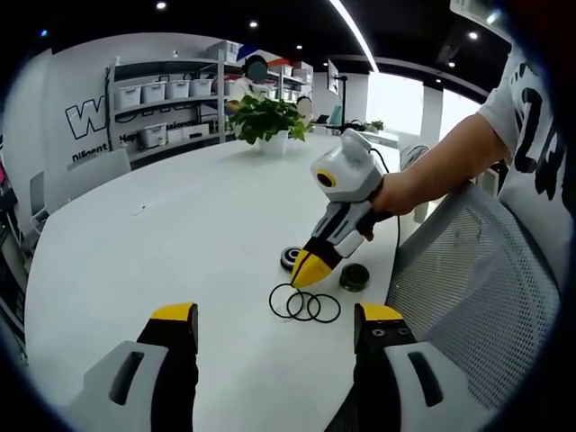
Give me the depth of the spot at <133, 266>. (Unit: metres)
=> 0.262m
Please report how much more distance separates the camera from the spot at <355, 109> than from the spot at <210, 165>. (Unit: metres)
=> 3.609m
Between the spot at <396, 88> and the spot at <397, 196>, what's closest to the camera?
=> the spot at <397, 196>
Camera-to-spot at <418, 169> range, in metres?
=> 0.209m
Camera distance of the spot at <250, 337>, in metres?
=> 0.189m
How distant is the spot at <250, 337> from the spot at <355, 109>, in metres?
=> 5.616m
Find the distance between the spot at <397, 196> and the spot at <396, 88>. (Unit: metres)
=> 5.582m
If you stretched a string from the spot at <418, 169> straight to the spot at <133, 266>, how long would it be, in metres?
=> 0.492m
